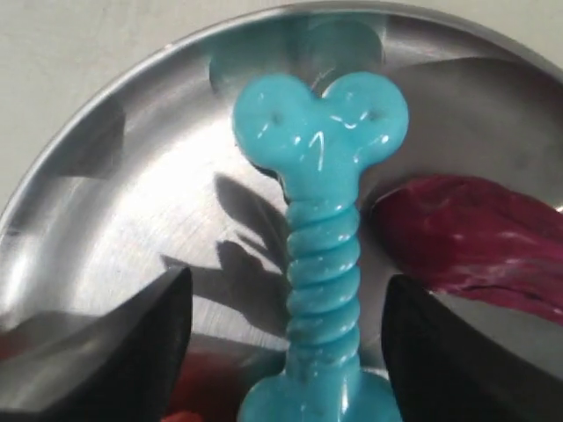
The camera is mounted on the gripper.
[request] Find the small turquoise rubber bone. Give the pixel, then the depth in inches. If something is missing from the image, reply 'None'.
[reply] (324,264), 5.4in
